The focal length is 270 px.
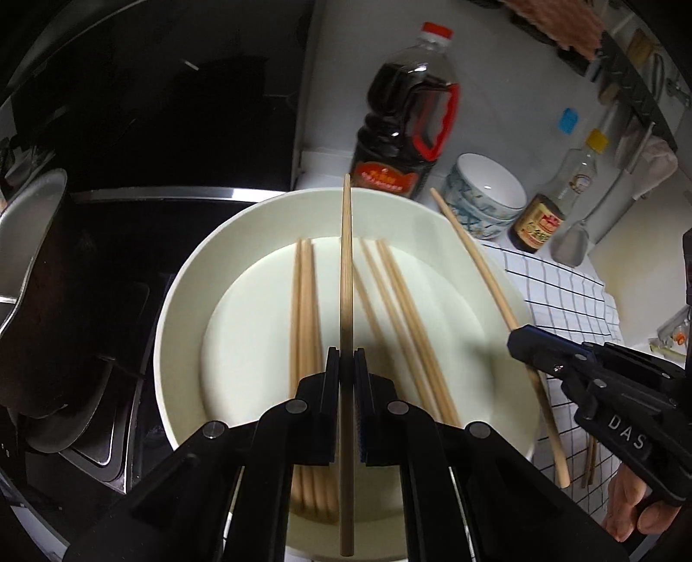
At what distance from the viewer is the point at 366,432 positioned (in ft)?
0.225

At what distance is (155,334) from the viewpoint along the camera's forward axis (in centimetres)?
20.1

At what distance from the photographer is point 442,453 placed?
0.057 metres

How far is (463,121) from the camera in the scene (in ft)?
0.993

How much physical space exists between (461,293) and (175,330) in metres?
0.265

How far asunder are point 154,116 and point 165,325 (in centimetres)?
27.6

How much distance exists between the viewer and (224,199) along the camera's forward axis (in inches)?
12.46

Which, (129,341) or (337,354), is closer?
(337,354)

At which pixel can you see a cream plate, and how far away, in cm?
[225, 277], 20.9 cm

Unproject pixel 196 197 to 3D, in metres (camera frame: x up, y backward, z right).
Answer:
(0.127, -0.312, -0.208)

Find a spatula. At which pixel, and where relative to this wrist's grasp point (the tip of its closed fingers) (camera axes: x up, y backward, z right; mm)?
[571,247], offset (115, -231, 425)

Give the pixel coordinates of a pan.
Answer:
[30, 242]

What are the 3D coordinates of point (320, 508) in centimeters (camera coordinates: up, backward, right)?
(-14.9, -13.5, -1.7)

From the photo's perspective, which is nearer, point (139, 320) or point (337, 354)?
point (337, 354)

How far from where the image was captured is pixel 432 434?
65 millimetres

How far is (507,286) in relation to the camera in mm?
218

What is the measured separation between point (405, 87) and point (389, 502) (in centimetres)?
35.8

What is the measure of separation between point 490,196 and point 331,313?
9.56 inches

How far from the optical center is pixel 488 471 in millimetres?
49

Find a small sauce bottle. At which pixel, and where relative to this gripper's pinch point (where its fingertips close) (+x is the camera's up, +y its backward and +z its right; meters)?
(549, 212), offset (0.155, -0.181, 0.318)

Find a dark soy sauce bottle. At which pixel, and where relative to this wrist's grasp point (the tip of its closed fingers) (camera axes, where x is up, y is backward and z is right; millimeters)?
(402, 126), offset (206, -106, 60)

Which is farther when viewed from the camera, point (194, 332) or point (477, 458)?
point (194, 332)
